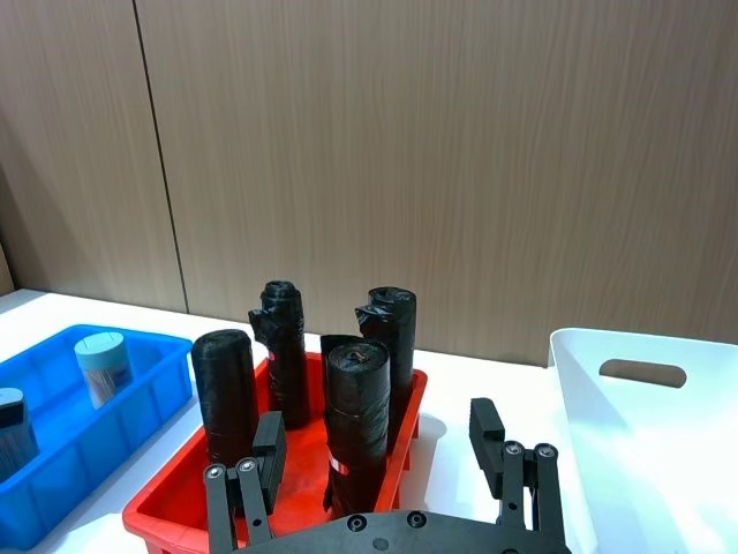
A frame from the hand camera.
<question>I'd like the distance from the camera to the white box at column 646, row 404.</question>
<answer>18.1 inches</answer>
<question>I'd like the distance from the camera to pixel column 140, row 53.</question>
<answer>24.5 inches</answer>
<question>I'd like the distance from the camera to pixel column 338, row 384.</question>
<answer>12.4 inches</answer>
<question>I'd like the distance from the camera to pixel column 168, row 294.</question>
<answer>30.0 inches</answer>
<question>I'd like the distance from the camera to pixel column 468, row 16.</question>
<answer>19.2 inches</answer>
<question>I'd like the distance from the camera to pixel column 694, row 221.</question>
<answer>19.2 inches</answer>
